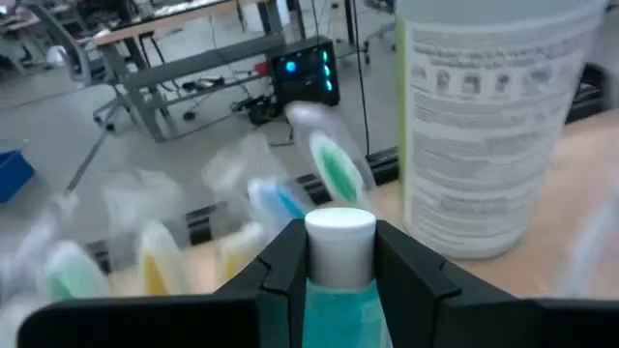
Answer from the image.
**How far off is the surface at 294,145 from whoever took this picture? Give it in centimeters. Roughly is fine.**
208 centimeters

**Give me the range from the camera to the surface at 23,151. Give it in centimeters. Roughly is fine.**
283 centimeters

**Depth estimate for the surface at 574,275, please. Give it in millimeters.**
231 millimeters

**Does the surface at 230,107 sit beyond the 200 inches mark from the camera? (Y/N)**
N

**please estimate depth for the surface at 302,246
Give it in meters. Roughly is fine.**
0.08 meters

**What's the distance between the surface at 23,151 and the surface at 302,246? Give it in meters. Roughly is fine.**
3.81 meters

